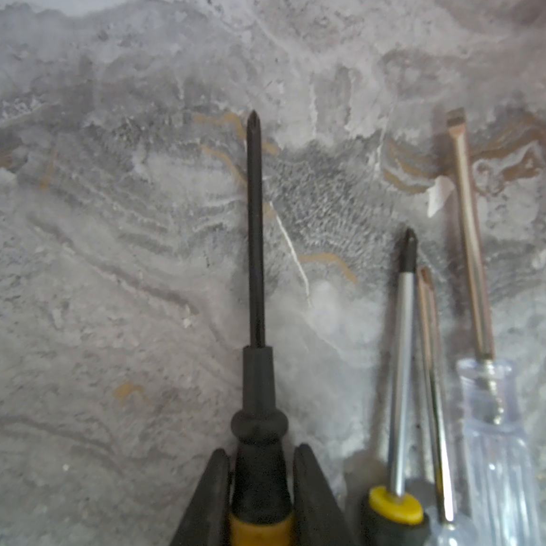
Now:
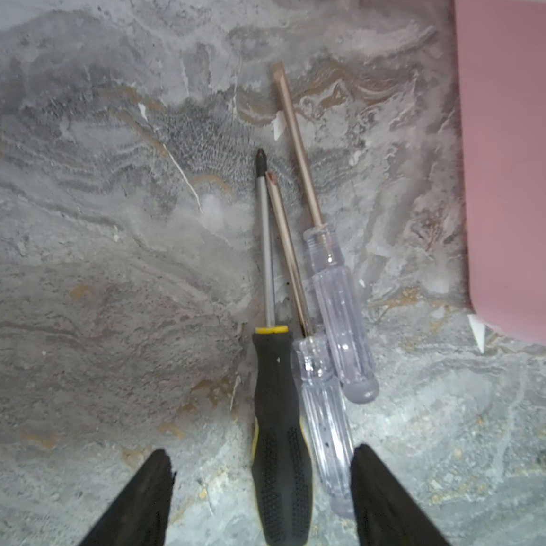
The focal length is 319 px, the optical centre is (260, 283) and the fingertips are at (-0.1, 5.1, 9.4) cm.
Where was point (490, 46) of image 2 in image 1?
out of view
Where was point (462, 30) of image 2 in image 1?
out of view
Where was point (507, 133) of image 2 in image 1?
out of view
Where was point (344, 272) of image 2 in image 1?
[524, 445]
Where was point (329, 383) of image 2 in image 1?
out of view
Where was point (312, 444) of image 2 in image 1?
out of view
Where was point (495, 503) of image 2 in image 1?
out of view
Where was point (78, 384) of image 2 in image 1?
[105, 520]
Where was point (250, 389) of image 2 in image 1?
out of view
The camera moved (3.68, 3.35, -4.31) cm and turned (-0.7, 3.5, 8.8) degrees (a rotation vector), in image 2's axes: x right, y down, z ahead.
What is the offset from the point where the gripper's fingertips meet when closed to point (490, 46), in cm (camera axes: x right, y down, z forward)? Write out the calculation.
Match in image 1: out of view, so can't triangulate
Estimated depth ≈ 12.8 cm
Right of the camera ≈ 9.3 cm
Down from the camera ≈ -9.0 cm
Offset = (right, down, depth) - fingertips = (9.3, -9.0, 12.8) - (-0.1, 5.1, 9.4) = (9.4, -14.1, 3.4) cm
Would the fingertips close on that exact spot? no
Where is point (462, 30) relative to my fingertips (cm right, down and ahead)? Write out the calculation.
Match in image 1: out of view, so can't triangulate
Estimated depth ≈ 14.5 cm
Right of the camera ≈ 9.2 cm
Down from the camera ≈ -10.8 cm
Offset = (right, down, depth) - fingertips = (9.2, -10.8, 14.5) - (-0.1, 5.1, 9.4) = (9.3, -15.9, 5.1) cm
Would the fingertips close on that exact spot? no
